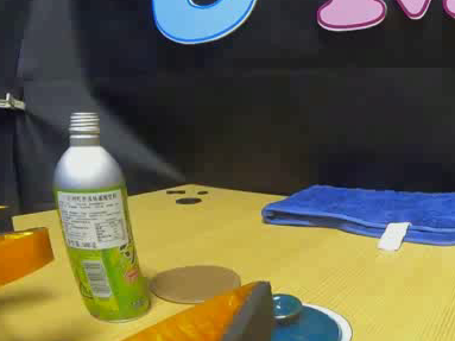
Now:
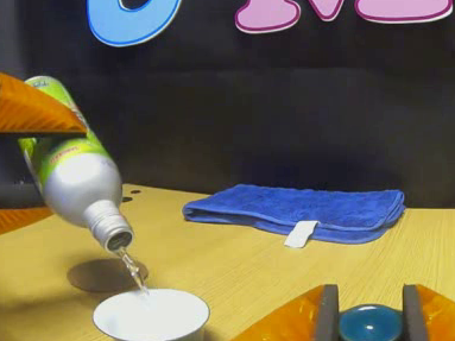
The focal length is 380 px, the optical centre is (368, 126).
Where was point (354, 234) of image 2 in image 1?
[448, 236]
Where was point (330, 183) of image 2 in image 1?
[410, 184]
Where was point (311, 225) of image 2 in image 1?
[403, 227]
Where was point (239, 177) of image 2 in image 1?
[316, 178]
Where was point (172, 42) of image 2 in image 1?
[248, 39]
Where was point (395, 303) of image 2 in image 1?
out of view
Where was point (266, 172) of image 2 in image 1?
[347, 172]
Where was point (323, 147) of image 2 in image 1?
[408, 147]
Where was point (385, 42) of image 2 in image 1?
out of view
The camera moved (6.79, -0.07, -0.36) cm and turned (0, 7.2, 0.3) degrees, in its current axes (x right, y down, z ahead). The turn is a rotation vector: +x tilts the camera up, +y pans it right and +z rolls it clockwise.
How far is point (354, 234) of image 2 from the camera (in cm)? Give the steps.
In image 1: (448, 236)
Lens distortion: too large to triangulate
Depth ≈ 52.0 cm
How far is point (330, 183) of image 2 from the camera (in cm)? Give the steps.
In image 1: (410, 184)
Lens distortion: too large to triangulate
Depth ≈ 70.0 cm
